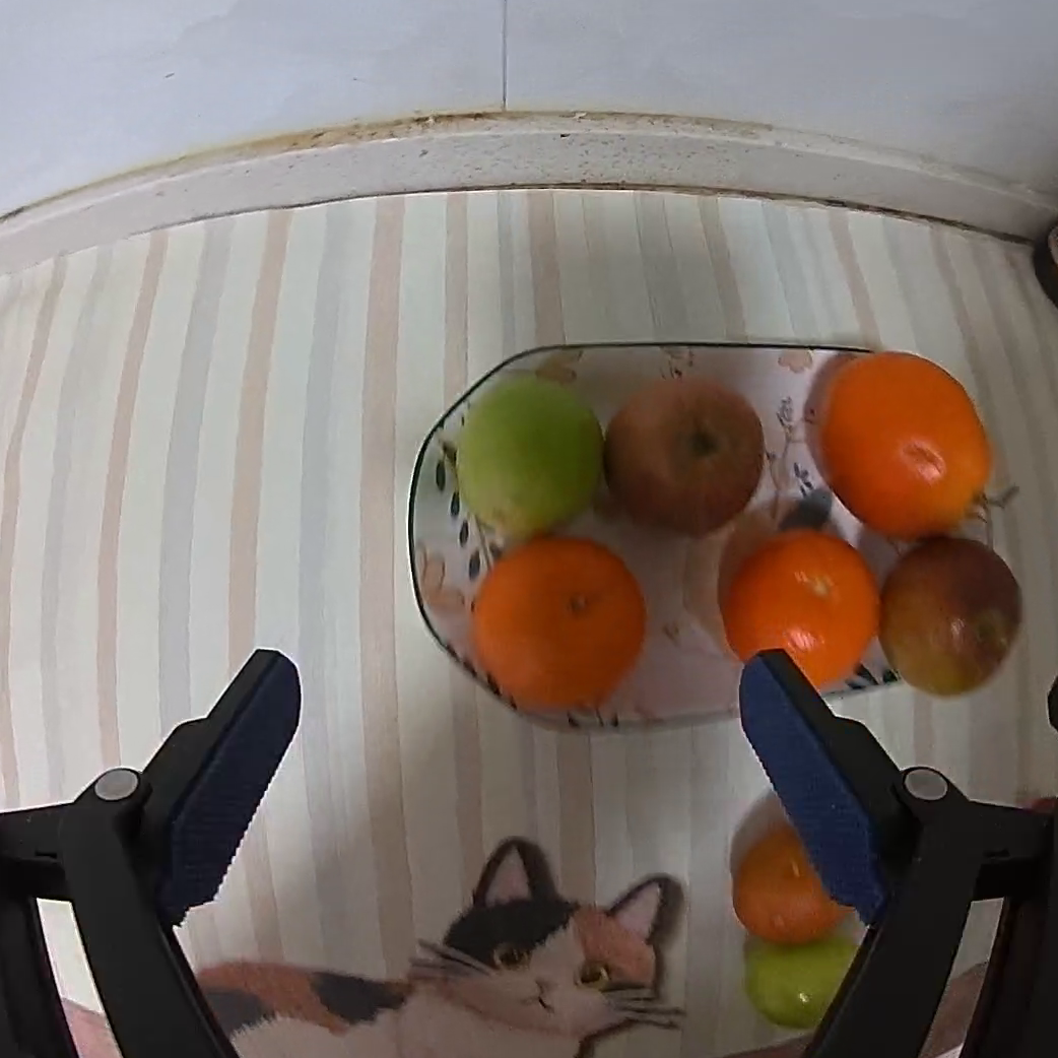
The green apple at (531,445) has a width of 5.3 cm.
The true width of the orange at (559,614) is 6.1 cm.
